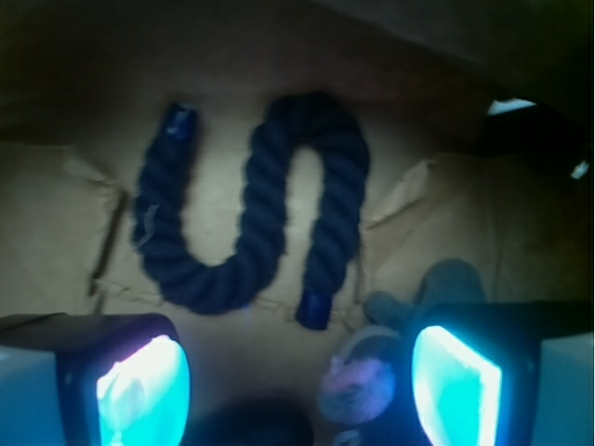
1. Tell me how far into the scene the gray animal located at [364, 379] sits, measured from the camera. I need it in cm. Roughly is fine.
Roughly 11 centimetres.
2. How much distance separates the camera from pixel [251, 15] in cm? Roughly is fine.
9 centimetres from the camera.
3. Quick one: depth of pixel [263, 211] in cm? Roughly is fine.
I'd say 11 centimetres.
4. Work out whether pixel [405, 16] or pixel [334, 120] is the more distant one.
My answer is pixel [334, 120].
